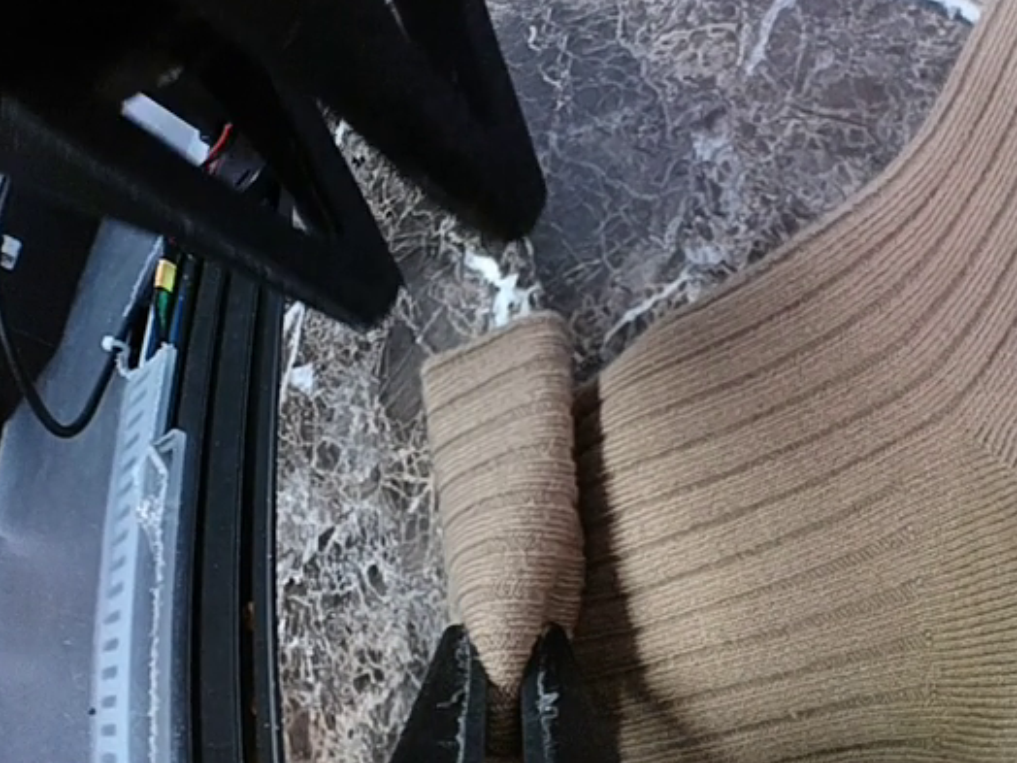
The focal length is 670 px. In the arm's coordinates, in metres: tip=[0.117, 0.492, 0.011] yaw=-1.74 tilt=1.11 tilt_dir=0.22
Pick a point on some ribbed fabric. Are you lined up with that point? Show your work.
Ribbed fabric: pixel (858, 468)
Where the gripper would land if lowered vertically: (531, 653)
Offset right in the image ≈ 0.055 m
Offset up in the image ≈ 0.018 m
Image right, in the arm's axes = (cos(yaw), sin(yaw)) = (cos(-1.74), sin(-1.74)) = (-0.168, -0.986)
Image up, in the arm's axes = (-sin(yaw), cos(yaw)) = (0.986, -0.168)
Move = offset right × image right + offset up × image up = 0.055 × (-0.168, -0.986) + 0.018 × (0.986, -0.168) = (0.009, -0.057) m
New position = tip + move = (0.117, 0.492) + (0.009, -0.057) = (0.126, 0.435) m
Distance to move = √(0.009² + (-0.057)²) = 0.058 m
Lined up (within 0.02 m)? 0.058 ≥ 0.02, so no
